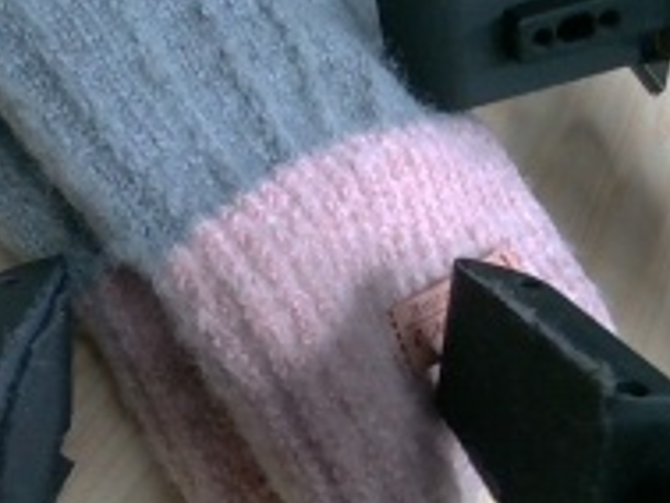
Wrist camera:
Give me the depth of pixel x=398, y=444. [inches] About 4.1 in.
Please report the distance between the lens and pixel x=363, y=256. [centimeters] The depth is 11.6 cm.
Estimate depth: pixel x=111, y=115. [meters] 0.101 m, roughly.
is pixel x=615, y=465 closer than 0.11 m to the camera Yes
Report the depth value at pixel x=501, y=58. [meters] About 0.133 m from the camera.
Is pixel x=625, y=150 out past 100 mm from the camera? Yes
